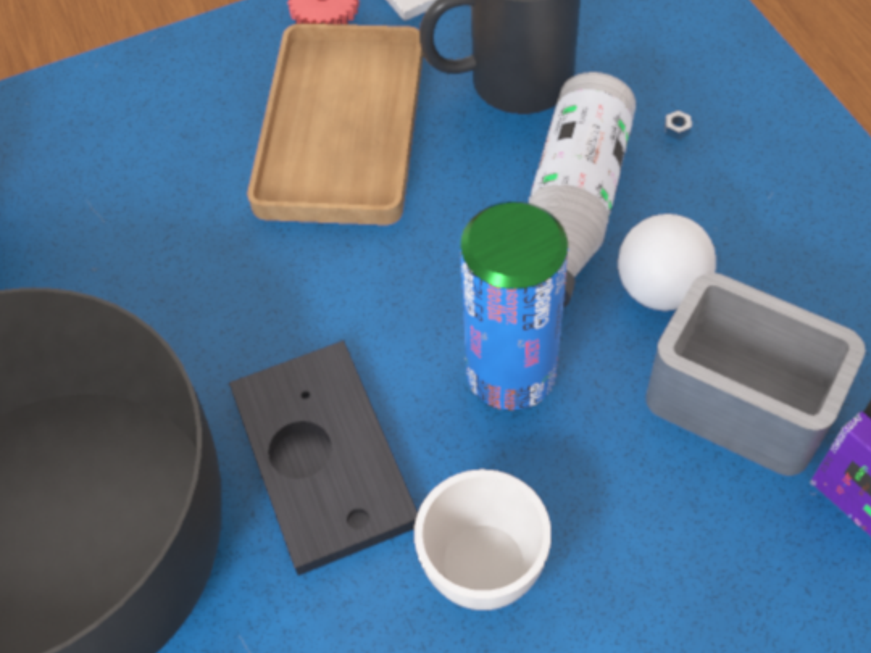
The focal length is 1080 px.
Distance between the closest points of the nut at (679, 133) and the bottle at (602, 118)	26 millimeters
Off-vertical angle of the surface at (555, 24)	0°
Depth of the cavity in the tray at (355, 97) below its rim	12 millimeters
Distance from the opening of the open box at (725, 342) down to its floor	49 millimeters
